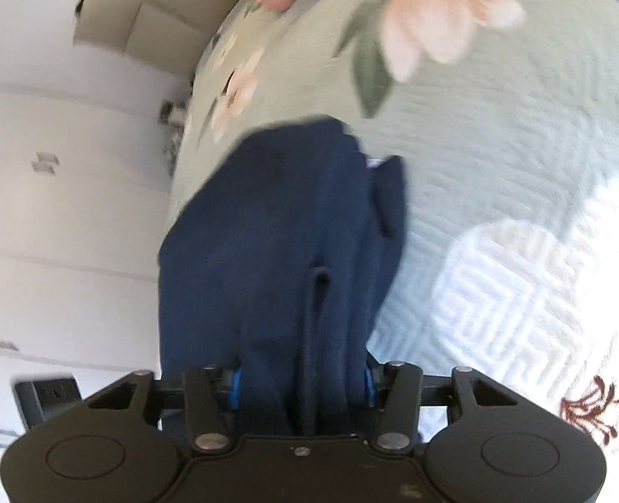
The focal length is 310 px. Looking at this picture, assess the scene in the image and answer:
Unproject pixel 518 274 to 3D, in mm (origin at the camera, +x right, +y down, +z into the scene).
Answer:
(113, 10, 140)

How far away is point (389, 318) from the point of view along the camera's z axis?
20.0 centimetres

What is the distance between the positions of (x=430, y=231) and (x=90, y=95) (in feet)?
6.281

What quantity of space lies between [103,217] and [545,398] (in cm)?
160.4

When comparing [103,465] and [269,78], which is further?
[269,78]

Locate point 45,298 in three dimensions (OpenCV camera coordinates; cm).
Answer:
(-111.8, 17.3, 95.2)

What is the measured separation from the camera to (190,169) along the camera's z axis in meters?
0.758

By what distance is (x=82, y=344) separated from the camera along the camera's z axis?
1.022m

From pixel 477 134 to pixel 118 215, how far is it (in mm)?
1538

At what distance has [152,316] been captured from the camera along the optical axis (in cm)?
129.9

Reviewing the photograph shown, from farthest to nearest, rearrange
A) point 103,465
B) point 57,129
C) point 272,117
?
point 57,129 → point 272,117 → point 103,465

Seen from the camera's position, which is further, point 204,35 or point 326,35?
point 204,35

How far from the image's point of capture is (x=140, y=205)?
140.6 cm

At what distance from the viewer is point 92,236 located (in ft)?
3.887

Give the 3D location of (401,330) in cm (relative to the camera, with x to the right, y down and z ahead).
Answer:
(6.0, 5.0, 19.0)

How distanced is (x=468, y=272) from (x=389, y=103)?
164mm

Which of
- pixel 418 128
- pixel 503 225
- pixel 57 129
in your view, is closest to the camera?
pixel 503 225

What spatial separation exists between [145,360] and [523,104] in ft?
4.924

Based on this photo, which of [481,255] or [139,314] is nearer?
[481,255]

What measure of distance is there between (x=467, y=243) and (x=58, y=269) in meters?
1.463

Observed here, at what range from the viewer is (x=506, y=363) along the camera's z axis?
0.436 feet

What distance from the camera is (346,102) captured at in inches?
11.39

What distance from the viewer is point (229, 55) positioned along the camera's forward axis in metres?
0.766
